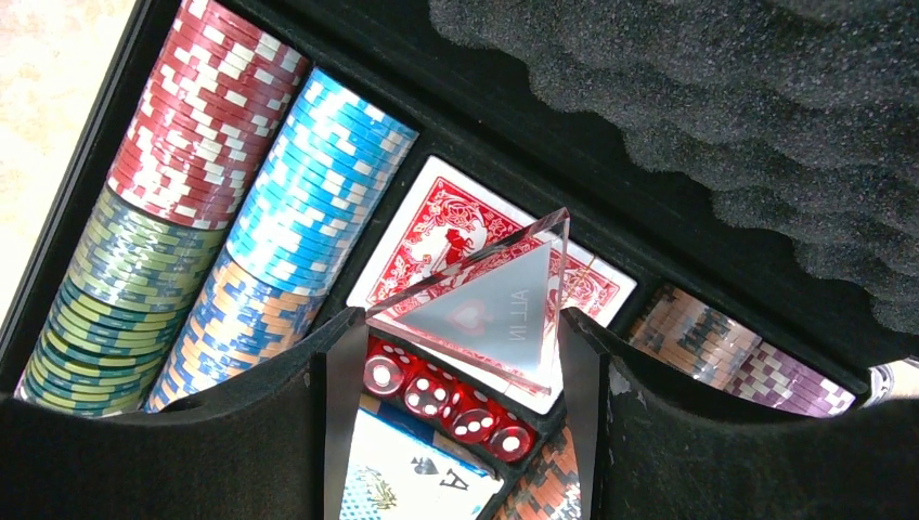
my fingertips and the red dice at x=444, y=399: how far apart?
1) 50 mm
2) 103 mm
1) 50 mm
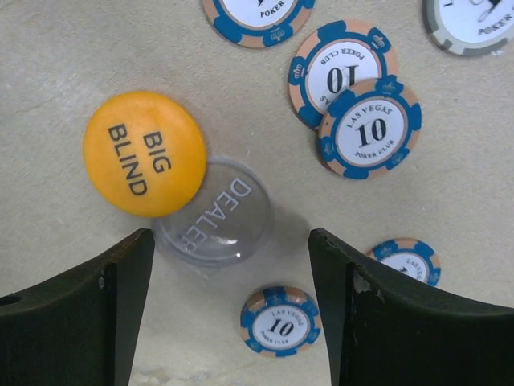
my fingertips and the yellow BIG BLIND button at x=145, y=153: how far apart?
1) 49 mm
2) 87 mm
1) 49 mm
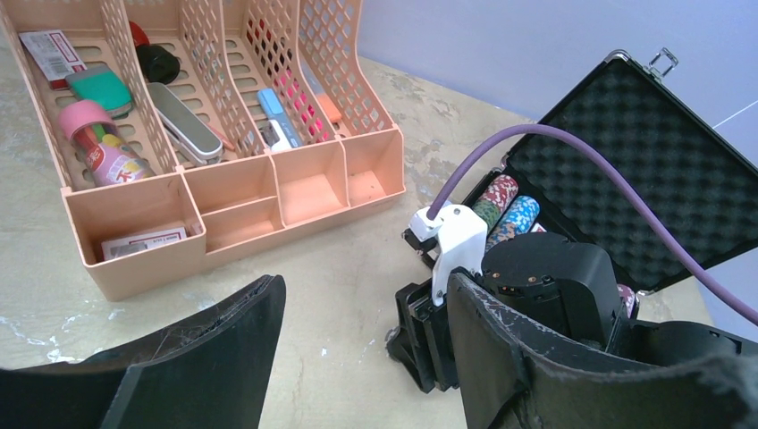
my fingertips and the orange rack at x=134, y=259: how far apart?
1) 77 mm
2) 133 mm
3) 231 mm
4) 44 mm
3) 231 mm
